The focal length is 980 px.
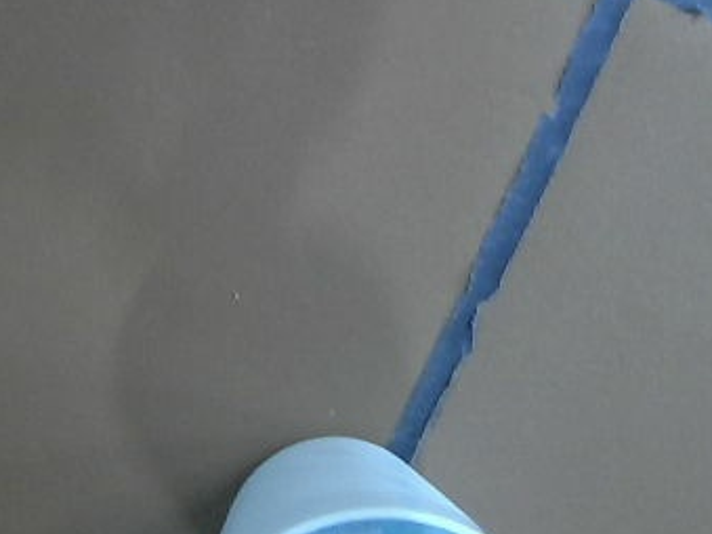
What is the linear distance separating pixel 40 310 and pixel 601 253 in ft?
0.506

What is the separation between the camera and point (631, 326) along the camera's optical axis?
11.07 inches

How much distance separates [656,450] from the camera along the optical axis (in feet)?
0.940

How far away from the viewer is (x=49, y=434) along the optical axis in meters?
0.264

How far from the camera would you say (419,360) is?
274 millimetres

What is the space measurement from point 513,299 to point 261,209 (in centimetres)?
7.4

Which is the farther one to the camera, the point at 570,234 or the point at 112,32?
the point at 570,234

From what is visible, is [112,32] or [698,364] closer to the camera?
[112,32]

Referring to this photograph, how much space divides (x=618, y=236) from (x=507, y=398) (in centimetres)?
5.5

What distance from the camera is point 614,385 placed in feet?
0.927

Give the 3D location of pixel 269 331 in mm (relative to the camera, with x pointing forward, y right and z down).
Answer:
(268, -24, 17)

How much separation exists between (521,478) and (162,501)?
100mm

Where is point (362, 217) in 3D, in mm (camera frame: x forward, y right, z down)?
(267, 2, -14)

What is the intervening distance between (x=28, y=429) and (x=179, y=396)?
0.041 metres

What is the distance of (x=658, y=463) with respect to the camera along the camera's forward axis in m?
0.287

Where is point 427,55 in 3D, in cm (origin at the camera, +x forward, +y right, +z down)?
(26.4, 2.0, -5.8)

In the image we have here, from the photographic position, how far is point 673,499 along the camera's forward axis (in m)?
0.289

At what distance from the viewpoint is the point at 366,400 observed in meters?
0.274

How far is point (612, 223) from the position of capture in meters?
0.277

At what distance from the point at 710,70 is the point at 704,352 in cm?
7.9

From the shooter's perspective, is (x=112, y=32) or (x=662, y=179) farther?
(x=662, y=179)
